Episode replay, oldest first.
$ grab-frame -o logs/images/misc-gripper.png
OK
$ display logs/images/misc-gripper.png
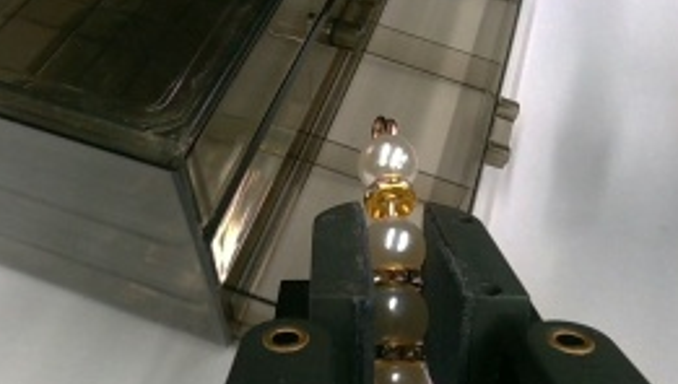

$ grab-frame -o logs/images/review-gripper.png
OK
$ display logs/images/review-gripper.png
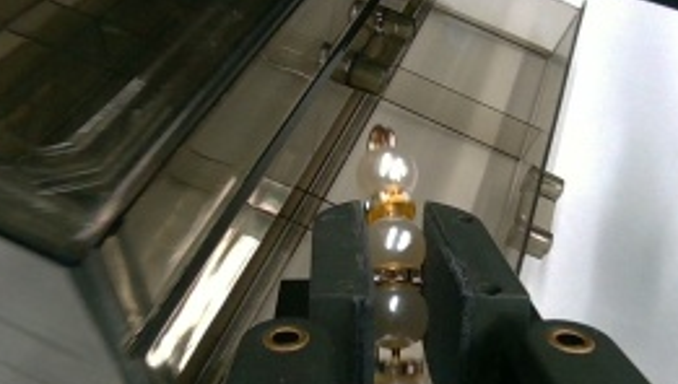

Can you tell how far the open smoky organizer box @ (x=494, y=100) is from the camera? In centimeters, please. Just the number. 23.9
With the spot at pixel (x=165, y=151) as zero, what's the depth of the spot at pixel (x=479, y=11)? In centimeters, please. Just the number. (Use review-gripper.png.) 19.1
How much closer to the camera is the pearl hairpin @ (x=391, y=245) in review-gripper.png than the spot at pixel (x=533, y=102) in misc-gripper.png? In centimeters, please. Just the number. 16.4
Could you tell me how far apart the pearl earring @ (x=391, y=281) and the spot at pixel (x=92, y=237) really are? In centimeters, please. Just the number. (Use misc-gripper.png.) 8.9
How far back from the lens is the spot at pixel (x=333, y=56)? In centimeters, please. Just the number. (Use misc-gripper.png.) 22.0
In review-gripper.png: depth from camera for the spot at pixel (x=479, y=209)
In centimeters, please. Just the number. 20.4
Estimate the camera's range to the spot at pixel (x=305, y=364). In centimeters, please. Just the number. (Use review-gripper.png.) 6.7
